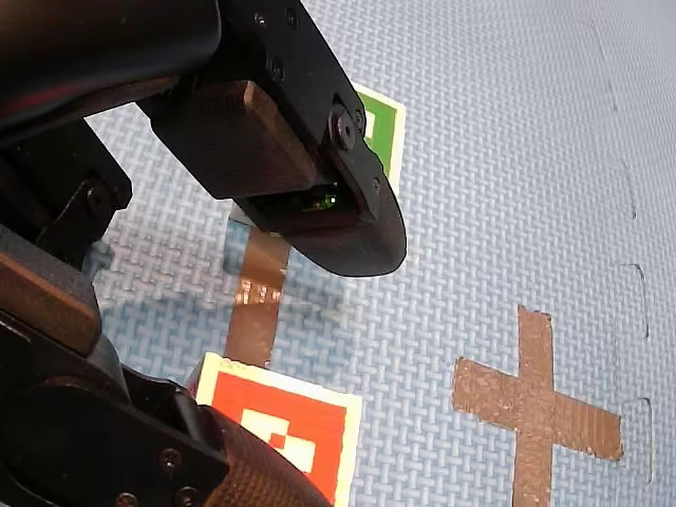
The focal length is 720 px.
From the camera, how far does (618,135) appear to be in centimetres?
28.4

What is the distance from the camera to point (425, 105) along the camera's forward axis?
0.24m

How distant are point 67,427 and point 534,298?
6.73 inches

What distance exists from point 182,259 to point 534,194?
131mm

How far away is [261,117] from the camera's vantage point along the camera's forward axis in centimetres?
10.7

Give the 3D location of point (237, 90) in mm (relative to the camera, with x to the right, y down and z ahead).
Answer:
(-9, -29, 103)

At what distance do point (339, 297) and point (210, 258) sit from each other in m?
0.04

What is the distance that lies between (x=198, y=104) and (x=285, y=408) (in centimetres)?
5.8

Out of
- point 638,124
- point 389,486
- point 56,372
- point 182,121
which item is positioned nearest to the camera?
point 56,372

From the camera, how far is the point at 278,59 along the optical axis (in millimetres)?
106

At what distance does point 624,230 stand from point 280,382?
18.2 cm

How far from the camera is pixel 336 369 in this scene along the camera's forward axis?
0.18 meters

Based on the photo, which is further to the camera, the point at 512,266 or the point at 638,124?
the point at 638,124

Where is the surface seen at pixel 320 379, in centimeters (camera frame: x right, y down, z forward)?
(0.6, 2.2, 17.5)

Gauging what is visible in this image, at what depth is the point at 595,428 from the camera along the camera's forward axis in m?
0.20

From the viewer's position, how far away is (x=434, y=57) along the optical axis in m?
0.25

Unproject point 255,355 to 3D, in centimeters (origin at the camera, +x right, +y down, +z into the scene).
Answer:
(-1.0, 1.6, 17.1)

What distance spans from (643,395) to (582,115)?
0.413ft

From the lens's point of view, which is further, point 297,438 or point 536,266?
point 536,266

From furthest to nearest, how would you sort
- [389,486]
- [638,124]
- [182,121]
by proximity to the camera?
[638,124] → [389,486] → [182,121]

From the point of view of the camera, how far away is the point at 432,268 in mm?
204

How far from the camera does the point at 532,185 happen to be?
240 millimetres

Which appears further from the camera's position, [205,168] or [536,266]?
[536,266]
